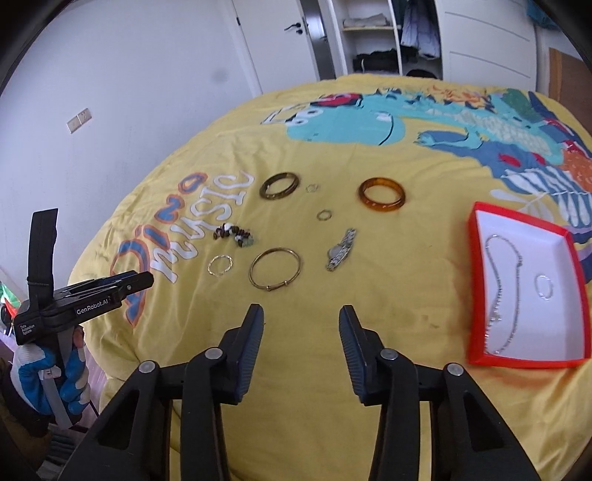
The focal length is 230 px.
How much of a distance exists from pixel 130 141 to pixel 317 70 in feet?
4.942

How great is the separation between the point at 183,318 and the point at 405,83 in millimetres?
1155

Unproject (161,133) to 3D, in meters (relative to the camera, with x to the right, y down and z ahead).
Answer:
(-1.024, -0.880, 1.283)

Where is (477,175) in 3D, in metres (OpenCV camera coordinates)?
(0.324, -0.143, 0.309)

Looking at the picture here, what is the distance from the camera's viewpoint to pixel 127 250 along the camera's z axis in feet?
1.321

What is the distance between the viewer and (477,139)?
1.251 feet

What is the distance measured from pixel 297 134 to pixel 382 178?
30.1 centimetres

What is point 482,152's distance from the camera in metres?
0.347

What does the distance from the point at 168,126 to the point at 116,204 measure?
0.696 meters

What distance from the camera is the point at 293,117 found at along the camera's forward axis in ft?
2.116

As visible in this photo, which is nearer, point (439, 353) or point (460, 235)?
point (439, 353)

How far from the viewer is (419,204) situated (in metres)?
0.308

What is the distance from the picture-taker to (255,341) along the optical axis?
0.095 metres

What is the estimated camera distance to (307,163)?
43.8 cm

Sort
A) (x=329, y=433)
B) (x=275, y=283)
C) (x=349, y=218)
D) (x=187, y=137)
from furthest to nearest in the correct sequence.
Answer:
(x=187, y=137) > (x=349, y=218) > (x=275, y=283) > (x=329, y=433)

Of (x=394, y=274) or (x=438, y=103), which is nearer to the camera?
(x=394, y=274)

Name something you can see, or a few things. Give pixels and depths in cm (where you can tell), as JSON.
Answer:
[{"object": "dark brown bangle", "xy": [279, 185]}, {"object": "wall", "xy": [110, 110]}, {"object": "ring", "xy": [544, 286]}, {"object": "watch", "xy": [340, 249], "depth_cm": 29.2}, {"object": "silver chain", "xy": [505, 292]}, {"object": "red box", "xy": [477, 296], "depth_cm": 18.8}]

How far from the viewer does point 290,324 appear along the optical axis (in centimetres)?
24.1
